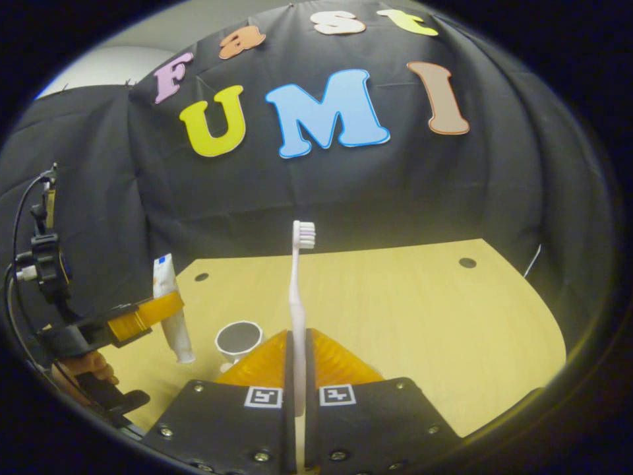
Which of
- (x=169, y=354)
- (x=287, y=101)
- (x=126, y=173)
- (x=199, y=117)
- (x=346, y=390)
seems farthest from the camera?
(x=126, y=173)

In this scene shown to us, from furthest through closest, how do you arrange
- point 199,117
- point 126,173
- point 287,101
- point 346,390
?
point 126,173
point 199,117
point 287,101
point 346,390

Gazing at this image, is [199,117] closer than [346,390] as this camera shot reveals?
No

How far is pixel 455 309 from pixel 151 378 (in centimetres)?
70.6

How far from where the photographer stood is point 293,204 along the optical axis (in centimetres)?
74.0

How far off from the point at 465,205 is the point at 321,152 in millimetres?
511

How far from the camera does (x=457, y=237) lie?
24.44 inches

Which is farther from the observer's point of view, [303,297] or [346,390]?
[303,297]

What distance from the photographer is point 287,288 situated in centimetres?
56.9

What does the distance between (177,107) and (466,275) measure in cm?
128.4

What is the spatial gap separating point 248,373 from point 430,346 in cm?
36.2

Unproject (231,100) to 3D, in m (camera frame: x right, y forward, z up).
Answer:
(-0.306, 0.593, 0.596)

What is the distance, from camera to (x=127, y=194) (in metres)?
0.737

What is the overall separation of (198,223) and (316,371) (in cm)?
95.9

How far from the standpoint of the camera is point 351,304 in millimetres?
471

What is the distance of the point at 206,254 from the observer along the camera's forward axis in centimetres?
93.2

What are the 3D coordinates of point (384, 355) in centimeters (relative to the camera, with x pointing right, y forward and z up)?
(12.7, 30.7, -23.5)

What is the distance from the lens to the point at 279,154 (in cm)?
67.4

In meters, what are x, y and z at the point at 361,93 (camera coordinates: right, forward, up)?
(0.145, 0.481, 0.487)

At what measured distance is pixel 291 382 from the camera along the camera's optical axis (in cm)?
7.3

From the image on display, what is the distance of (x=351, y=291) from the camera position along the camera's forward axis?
519 millimetres

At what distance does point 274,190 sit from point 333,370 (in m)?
0.721
